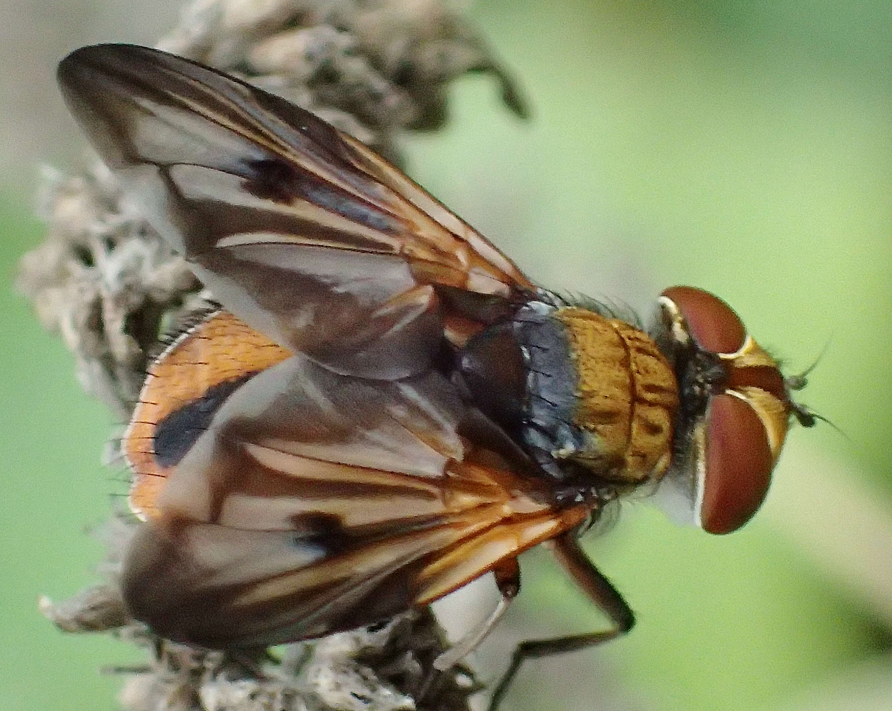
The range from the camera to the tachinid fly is 0.022 metres.
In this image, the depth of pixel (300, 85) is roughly 0.025 metres.
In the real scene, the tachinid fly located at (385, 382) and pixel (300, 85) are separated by 0.006 metres, point to point.
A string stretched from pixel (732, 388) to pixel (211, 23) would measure 0.010 metres.
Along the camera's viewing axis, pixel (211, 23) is 0.025 metres out.
